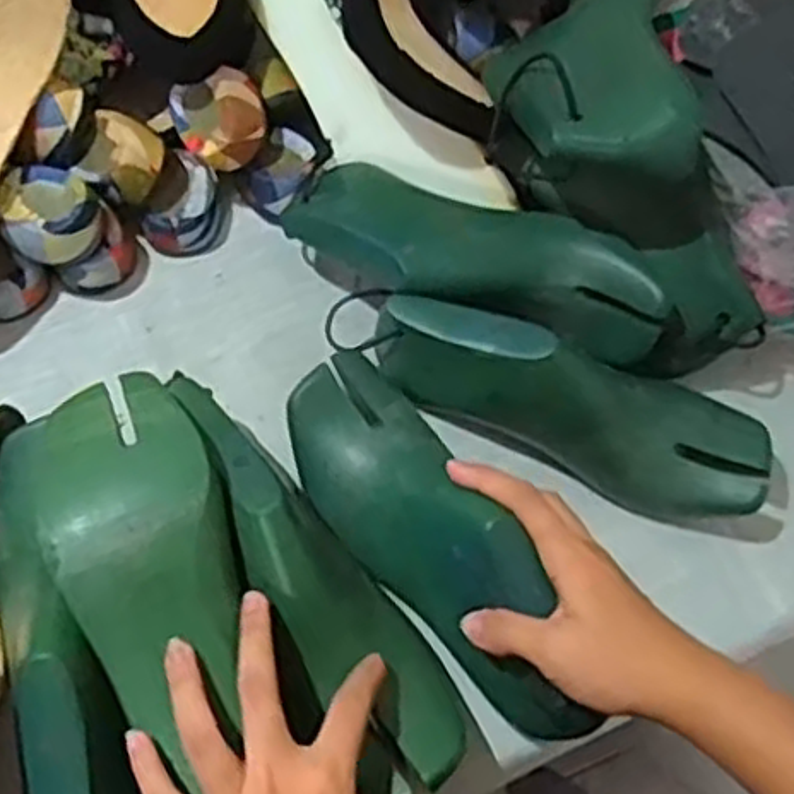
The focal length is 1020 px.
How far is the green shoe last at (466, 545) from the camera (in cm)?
52.4
